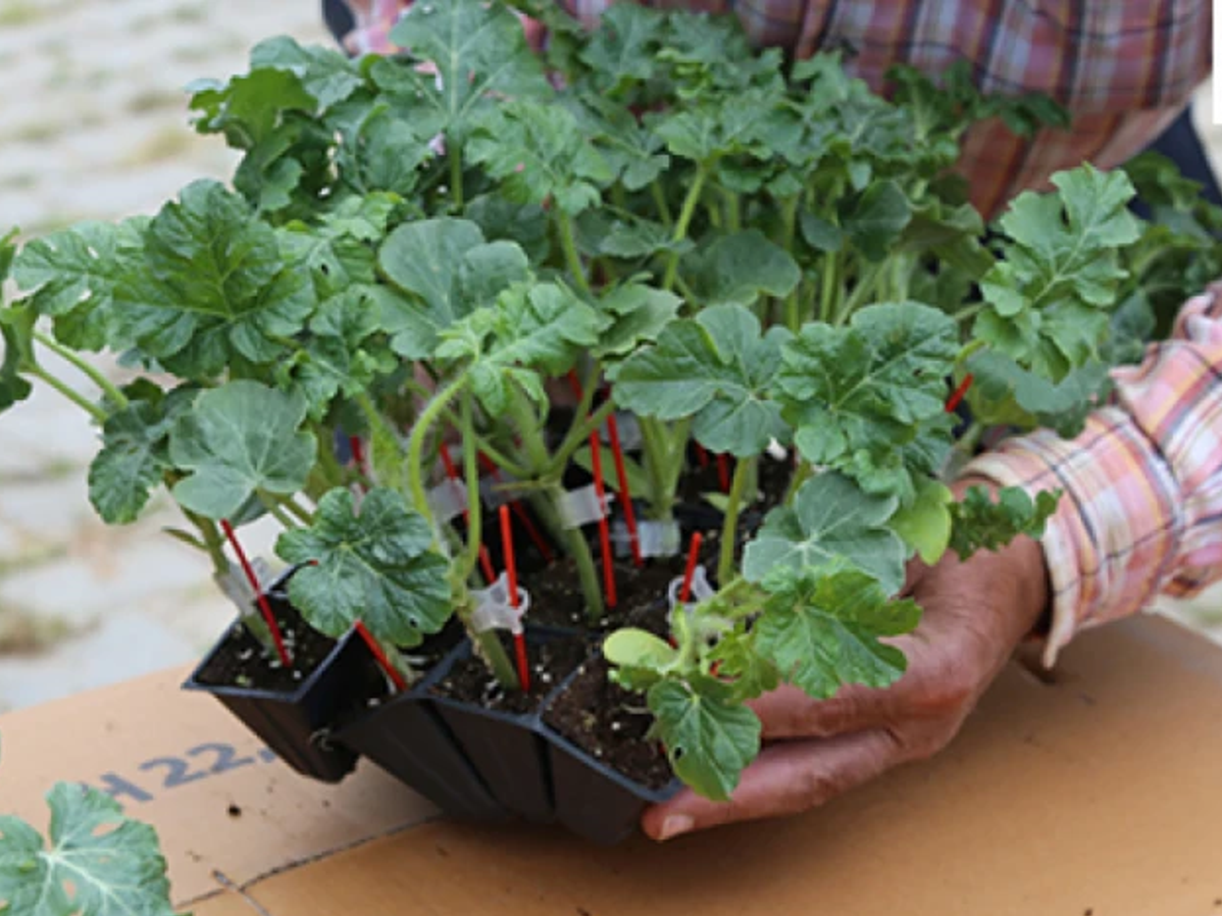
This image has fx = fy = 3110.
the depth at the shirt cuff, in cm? 114.7 centimetres
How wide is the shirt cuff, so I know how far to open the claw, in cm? 8.1 centimetres
